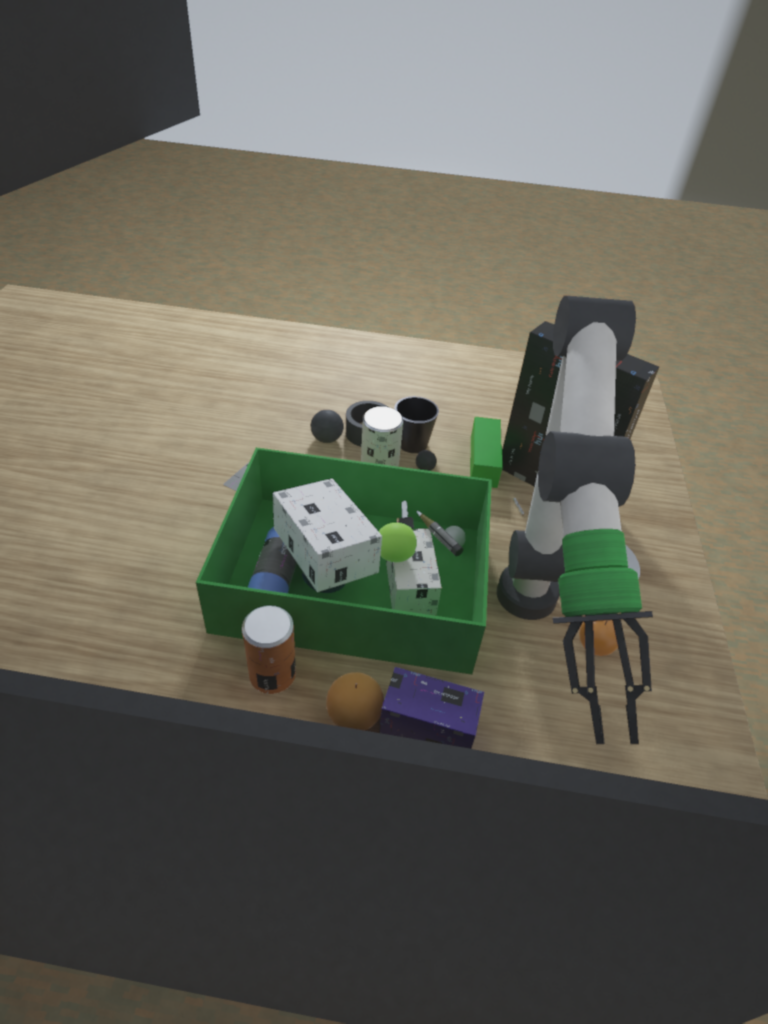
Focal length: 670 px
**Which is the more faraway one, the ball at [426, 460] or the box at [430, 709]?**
The ball

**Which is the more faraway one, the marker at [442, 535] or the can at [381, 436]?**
The can

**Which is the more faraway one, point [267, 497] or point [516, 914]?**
Point [267, 497]

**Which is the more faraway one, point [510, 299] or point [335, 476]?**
Point [510, 299]

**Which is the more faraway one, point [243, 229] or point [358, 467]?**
Point [243, 229]

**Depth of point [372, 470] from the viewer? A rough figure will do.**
Around 112 cm

